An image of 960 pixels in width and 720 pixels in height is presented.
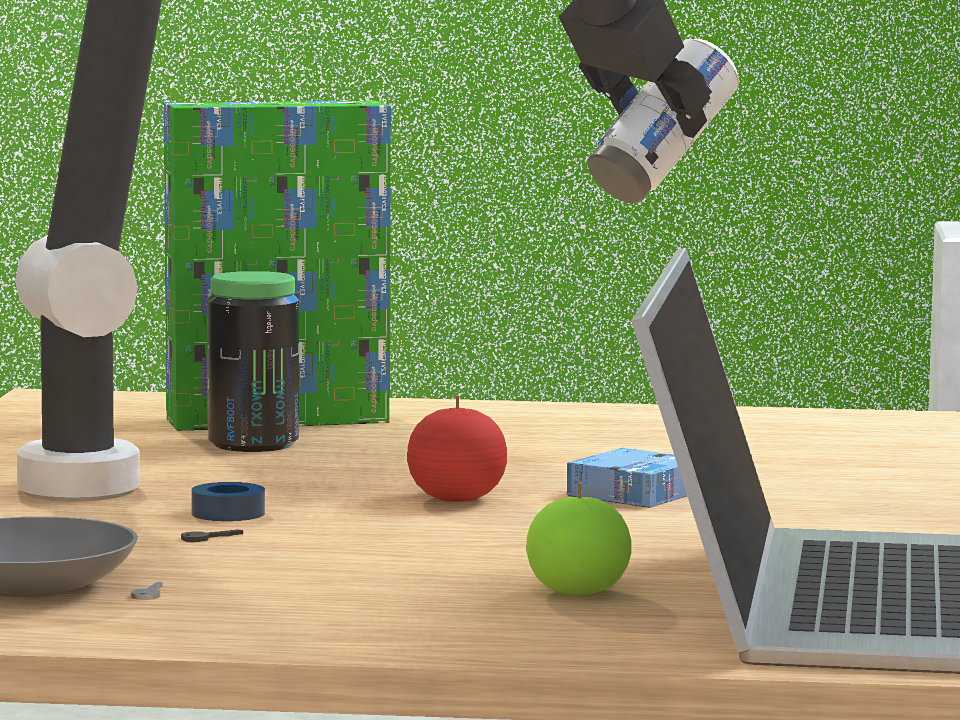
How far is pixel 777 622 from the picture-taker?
1.91 metres

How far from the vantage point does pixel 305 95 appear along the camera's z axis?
5.44 metres

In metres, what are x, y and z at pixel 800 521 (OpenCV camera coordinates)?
(0.242, 0.122, 2.270)

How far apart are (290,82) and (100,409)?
3.14m

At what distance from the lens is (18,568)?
1969 millimetres

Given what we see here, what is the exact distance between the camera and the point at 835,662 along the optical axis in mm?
1842

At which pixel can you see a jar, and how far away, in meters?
(253, 361), 2.509 meters

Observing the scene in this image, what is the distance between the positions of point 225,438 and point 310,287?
179 mm

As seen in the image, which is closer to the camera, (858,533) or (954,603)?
(954,603)

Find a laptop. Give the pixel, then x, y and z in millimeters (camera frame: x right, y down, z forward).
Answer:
(787, 570), at (210, 144, 2054)

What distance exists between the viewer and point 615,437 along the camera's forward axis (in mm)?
2607

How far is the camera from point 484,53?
18.244 ft

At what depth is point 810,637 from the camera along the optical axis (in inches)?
73.69

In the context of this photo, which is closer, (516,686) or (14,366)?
(516,686)

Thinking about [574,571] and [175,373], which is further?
[175,373]

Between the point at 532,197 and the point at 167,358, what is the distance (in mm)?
3023

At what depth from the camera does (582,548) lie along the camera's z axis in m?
1.99

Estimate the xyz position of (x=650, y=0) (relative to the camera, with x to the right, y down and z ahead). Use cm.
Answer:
(13.9, -29.3, 245.1)

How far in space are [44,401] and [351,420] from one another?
0.39 m
